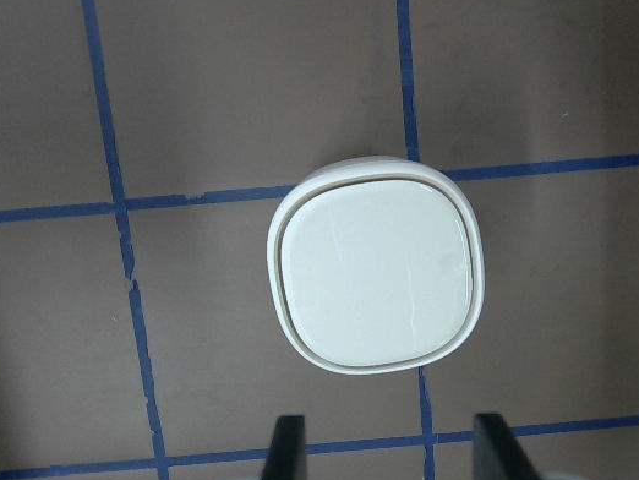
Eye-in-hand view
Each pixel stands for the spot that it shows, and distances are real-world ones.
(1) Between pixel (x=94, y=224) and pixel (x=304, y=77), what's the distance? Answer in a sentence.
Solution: Pixel (x=304, y=77) lies at a distance from pixel (x=94, y=224) of about 0.208 m.
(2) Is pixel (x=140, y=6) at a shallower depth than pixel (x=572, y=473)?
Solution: Yes.
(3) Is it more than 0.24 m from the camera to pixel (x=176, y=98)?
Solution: Yes.
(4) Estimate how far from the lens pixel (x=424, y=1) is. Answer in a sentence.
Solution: Looking through the camera, pixel (x=424, y=1) is about 0.424 m away.
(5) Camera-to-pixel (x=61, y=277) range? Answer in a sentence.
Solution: The range from the camera to pixel (x=61, y=277) is 0.485 m.
